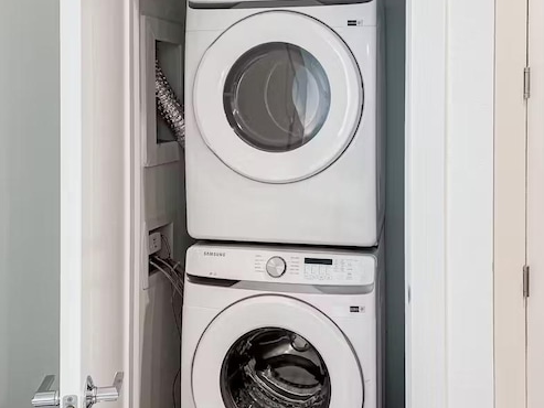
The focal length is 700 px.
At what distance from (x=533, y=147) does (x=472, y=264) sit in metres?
0.30

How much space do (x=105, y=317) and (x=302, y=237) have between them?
2.13 ft

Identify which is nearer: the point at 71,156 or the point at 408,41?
the point at 71,156

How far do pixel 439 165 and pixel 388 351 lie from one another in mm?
1234

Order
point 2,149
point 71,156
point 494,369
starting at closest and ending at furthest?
point 71,156 < point 494,369 < point 2,149

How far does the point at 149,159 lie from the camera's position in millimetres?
2107

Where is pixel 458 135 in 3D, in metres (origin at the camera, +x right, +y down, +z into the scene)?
(0.42, -0.16, 1.58)

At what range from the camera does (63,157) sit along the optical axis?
4.32 feet

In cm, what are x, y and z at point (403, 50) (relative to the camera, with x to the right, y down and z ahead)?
(48, -56, 257)

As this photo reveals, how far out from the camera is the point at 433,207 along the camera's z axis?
160cm

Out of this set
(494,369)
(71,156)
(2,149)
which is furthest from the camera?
(2,149)

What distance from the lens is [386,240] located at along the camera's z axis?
261 cm

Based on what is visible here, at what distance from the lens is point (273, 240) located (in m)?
2.06

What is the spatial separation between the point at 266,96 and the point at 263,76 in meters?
0.06

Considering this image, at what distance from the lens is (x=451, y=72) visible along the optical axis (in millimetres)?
1577

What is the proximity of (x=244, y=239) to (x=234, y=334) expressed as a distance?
28 cm

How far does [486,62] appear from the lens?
156 cm

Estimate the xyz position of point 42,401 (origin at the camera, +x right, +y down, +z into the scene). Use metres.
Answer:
(-0.42, 0.36, 1.30)

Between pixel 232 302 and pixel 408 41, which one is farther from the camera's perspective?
pixel 232 302

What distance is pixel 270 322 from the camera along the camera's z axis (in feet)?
6.46

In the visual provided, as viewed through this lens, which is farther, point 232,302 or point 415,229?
point 232,302

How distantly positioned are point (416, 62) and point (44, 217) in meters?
1.12

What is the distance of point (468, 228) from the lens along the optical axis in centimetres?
158
